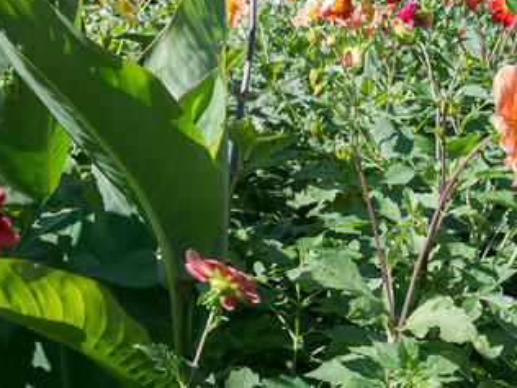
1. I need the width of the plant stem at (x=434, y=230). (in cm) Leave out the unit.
0.6
